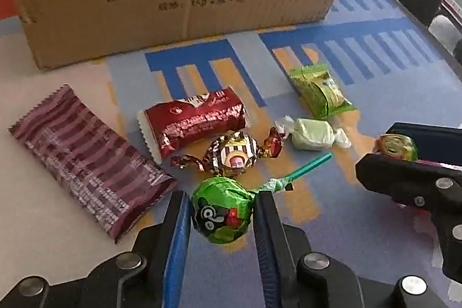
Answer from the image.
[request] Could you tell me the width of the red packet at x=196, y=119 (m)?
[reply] Roughly 0.023 m
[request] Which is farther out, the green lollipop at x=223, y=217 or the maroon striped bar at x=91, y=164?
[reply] The maroon striped bar
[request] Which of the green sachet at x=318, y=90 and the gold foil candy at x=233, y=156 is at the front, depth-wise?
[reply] The gold foil candy
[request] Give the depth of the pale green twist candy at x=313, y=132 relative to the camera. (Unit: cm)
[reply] Roughly 18.6 cm
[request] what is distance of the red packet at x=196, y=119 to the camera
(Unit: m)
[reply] Roughly 0.170 m
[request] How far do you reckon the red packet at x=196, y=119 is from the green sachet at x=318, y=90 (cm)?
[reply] Roughly 8.3 cm
